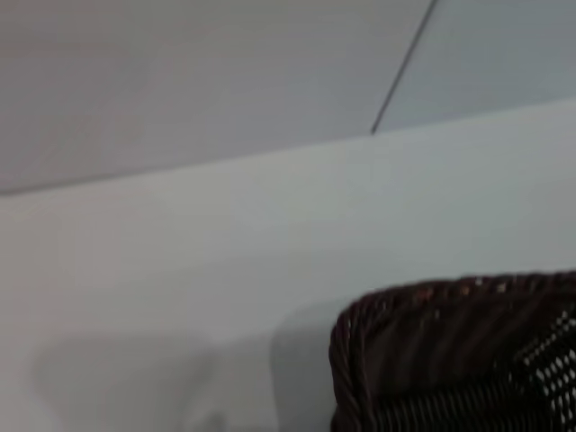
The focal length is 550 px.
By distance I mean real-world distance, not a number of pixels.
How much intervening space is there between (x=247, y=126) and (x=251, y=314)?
153 mm

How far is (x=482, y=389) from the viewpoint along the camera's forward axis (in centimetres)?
38.8

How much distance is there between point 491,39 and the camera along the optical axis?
452 mm

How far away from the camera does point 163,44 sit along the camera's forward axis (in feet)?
1.137

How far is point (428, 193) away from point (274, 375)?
22.7 cm

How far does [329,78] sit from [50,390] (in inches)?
11.60

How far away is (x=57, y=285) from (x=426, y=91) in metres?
0.341

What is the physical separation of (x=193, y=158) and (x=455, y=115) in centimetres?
26.6

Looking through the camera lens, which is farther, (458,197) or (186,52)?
(458,197)

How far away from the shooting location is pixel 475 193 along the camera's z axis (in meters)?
0.506

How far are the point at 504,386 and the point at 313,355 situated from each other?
0.138 m

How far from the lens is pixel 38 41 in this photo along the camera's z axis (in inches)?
12.48

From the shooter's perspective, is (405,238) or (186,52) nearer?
(186,52)

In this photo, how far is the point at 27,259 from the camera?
0.401m

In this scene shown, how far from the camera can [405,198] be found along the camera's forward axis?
0.489 m

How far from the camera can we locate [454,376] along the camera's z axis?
385 millimetres

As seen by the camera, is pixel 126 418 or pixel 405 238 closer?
pixel 126 418

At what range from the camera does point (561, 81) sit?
21.88 inches

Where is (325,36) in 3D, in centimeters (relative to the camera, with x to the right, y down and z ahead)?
(3.0, -12.8, 38.6)

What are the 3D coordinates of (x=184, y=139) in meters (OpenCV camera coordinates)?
(-0.076, -0.063, 0.433)

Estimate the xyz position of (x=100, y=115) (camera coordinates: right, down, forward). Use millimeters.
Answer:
(-126, -71, 383)
